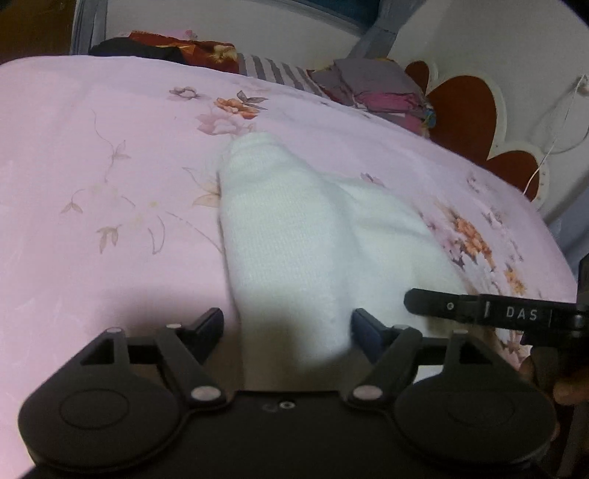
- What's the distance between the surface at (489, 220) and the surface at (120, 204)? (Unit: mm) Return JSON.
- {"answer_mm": 595}
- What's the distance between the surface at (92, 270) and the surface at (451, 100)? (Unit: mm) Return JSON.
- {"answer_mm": 1809}
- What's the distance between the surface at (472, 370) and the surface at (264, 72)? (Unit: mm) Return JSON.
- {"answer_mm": 1550}
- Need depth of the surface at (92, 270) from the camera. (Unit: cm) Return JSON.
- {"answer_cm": 12.7}
